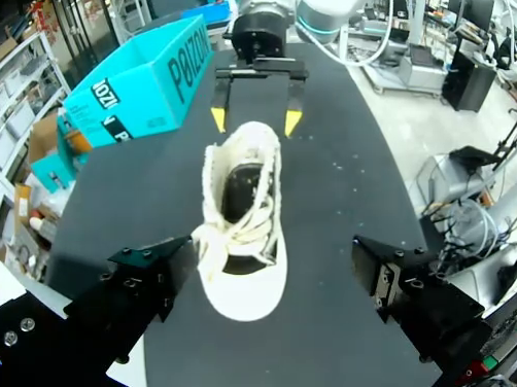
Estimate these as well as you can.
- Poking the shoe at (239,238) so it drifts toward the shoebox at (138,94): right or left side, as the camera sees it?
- Right
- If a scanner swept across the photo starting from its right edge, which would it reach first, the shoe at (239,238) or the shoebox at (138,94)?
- The shoe
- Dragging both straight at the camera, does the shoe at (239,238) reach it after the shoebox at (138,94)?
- No
